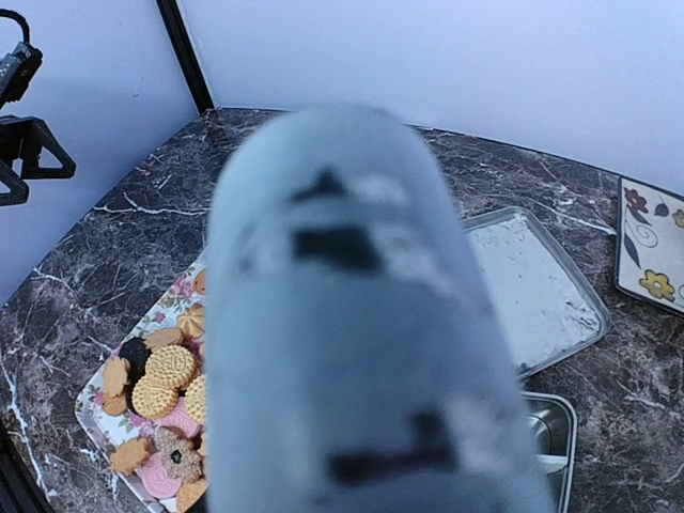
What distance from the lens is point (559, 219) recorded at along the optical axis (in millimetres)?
381

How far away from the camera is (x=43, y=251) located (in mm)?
549

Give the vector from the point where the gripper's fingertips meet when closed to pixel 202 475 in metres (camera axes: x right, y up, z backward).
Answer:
(-0.107, -0.128, -0.160)

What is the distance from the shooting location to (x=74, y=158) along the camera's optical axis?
562 millimetres

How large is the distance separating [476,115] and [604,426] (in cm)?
46.6

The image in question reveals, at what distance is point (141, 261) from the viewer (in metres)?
0.456

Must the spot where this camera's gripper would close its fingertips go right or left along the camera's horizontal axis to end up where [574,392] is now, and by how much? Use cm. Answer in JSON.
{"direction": "right", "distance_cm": 20.9}

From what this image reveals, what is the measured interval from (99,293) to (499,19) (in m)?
0.658

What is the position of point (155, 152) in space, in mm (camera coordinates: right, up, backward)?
(-362, 215, -673)

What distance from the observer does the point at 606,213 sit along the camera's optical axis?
1.229 feet

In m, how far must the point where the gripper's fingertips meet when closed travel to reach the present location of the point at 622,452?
0.289

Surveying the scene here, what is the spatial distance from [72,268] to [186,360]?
335 mm

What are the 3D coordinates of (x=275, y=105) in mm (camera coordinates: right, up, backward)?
(-117, 314, -709)

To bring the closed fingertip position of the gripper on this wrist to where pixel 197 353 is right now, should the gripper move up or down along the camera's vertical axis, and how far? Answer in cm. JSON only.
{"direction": "down", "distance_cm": 4.3}

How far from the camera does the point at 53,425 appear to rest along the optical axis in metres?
0.303

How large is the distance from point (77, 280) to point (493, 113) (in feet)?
2.228

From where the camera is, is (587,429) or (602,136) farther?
(602,136)

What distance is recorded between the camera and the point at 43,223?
537 millimetres

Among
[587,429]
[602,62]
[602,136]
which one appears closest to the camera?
[587,429]

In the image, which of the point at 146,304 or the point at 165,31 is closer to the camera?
the point at 146,304

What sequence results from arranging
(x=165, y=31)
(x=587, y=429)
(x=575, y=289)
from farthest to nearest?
(x=165, y=31) → (x=575, y=289) → (x=587, y=429)

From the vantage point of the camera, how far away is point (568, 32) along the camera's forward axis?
1.137 ft

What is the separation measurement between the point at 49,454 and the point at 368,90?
2.282ft

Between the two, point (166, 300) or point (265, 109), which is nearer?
point (166, 300)

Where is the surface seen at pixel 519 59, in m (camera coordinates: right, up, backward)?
(0.262, 0.276, -0.413)

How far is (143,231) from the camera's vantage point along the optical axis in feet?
1.639

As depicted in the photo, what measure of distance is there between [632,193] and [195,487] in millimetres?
592
